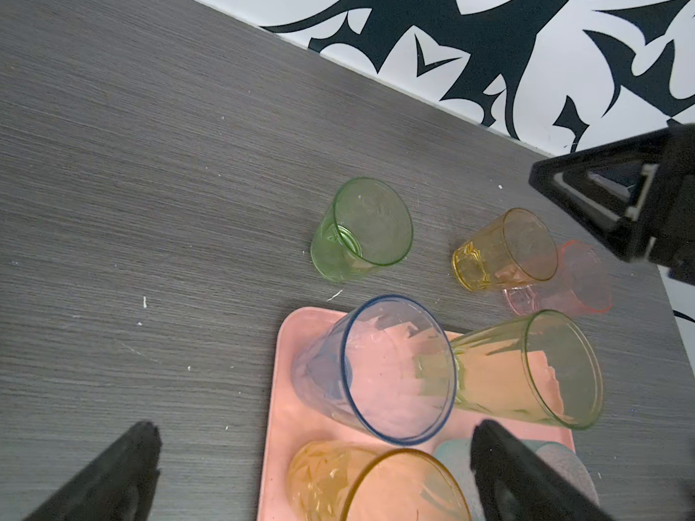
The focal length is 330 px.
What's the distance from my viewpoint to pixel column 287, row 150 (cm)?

39.5 centimeters or so.

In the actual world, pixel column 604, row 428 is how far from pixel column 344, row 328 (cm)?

About 48.2 centimeters.

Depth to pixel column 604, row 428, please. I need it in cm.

Depth: 48.8 centimeters.

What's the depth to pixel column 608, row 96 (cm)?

It's about 59.4 centimeters away.

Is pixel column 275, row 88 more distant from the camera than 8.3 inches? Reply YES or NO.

YES

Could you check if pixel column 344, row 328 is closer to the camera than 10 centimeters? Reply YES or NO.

NO

